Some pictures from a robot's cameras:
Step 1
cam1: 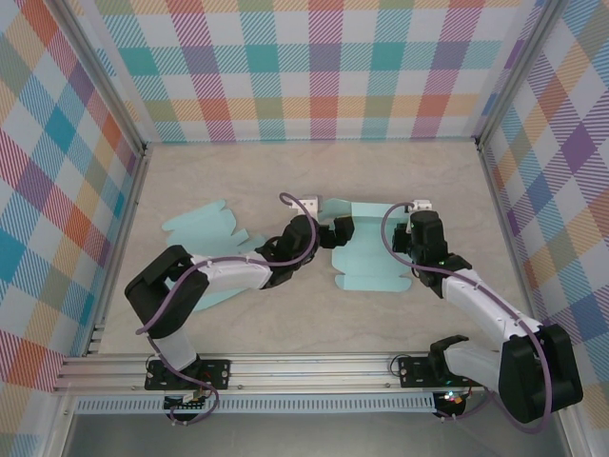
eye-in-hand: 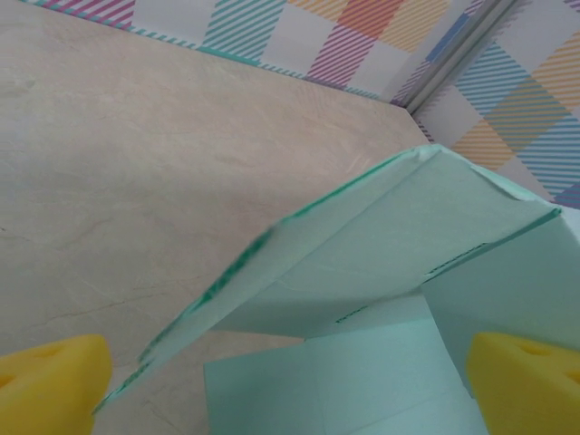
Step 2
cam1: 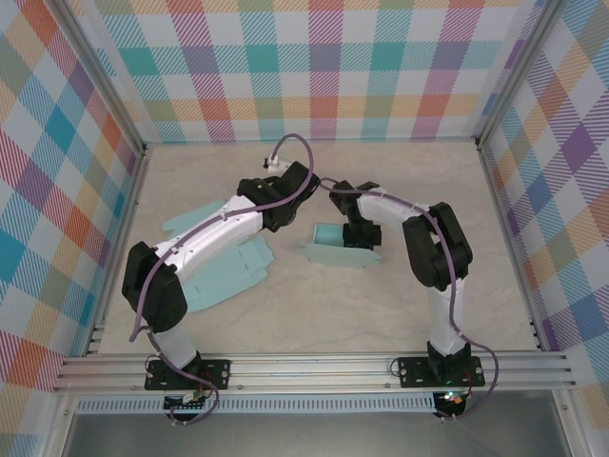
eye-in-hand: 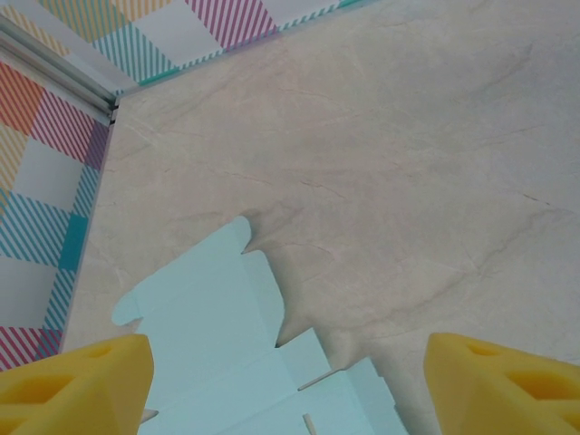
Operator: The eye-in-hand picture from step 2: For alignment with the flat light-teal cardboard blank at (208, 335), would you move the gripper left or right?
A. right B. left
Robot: B.
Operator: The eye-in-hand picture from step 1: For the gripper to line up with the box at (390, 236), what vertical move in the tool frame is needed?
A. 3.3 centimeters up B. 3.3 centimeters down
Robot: A.
